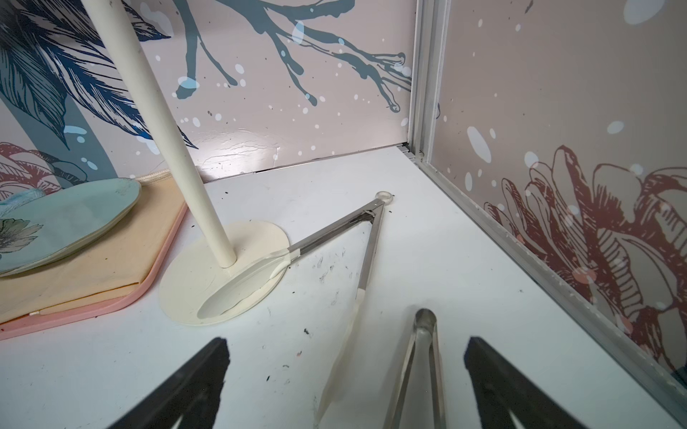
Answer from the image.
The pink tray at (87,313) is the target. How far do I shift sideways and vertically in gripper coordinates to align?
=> 25.2 cm left / 9.9 cm down
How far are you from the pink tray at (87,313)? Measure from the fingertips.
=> 29.0 cm
